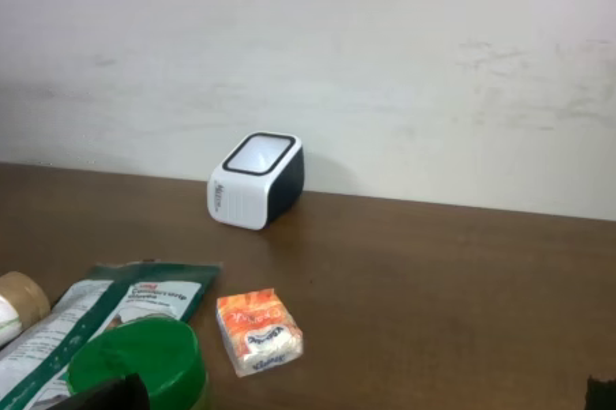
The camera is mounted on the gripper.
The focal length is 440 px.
<question>In this photo, which edge of the gold cap at (x=12, y=285) faces toward the packet at (x=262, y=333): right or left?</question>
<answer>Right</answer>
<question>If a marble started at the gold cap at (x=12, y=285) and rolled straight toward the left edge of the photo, would it cross the photo's centre line?</question>
<answer>No</answer>
